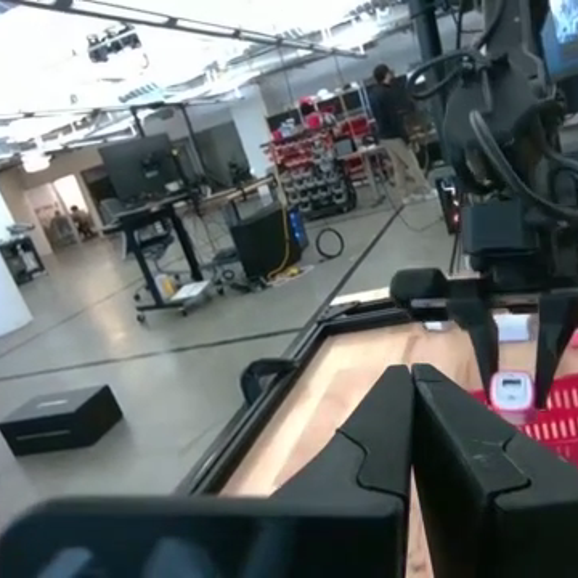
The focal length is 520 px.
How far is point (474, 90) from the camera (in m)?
0.35
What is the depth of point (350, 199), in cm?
530.6
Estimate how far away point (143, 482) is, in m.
2.14
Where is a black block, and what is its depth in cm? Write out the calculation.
Pixel: (63, 419)
Edges: (1, 430), (121, 411)
Apparent size = √((121 − 1)² + (430 − 411)²) = 121 px
Real size ≈ 62.0 cm
Depth = focal length × real size / apparent size = 520 × 62.0 / 121 = 266.4 cm
